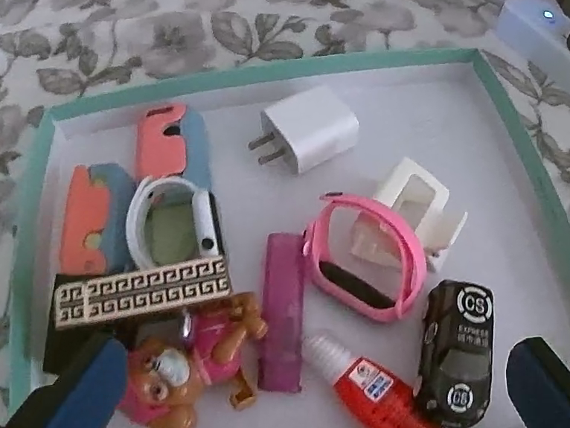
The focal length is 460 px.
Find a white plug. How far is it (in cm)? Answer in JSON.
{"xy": [313, 126], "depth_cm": 24.8}
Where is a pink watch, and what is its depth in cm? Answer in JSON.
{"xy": [365, 268], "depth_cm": 23.5}
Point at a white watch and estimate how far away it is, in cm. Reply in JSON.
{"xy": [175, 231], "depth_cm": 23.0}
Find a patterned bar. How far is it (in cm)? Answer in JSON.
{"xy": [142, 298], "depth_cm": 17.9}
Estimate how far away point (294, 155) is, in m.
0.244
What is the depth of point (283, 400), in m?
0.201
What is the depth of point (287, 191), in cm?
25.7
